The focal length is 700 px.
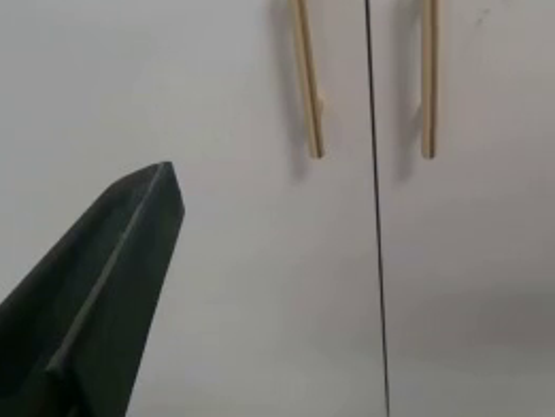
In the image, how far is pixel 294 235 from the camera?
1.926ft

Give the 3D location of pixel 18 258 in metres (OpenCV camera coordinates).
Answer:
(-0.230, 0.045, 0.673)

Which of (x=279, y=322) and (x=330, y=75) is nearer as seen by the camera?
(x=330, y=75)

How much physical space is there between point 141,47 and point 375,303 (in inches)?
11.97

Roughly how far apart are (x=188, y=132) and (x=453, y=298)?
0.276 meters

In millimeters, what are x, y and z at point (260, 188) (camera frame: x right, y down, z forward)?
(-11, -16, 555)

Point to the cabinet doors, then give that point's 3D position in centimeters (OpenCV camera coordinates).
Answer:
[360, 141], at (6.1, -4.9, 50.3)

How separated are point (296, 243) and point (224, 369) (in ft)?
0.740

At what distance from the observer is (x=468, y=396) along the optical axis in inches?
28.81

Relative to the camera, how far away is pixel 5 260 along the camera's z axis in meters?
0.681

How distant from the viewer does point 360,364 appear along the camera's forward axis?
71.3 cm

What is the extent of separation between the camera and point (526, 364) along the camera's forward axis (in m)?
0.673

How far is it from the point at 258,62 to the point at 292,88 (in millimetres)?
28

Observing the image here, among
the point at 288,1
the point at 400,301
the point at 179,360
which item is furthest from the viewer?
the point at 179,360

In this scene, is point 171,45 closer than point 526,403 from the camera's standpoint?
Yes

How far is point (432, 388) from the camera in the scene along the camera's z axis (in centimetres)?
73.1

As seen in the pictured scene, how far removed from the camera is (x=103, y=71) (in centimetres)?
50.2

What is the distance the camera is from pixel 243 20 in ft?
1.480
